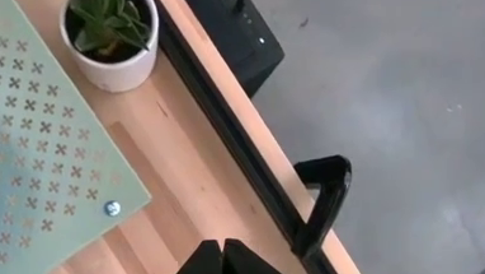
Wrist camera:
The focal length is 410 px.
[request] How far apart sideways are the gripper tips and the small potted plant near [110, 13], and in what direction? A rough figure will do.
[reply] About 3 inches to the left.
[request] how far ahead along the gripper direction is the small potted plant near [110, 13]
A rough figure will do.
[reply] The small potted plant near [110, 13] is 9 inches ahead.
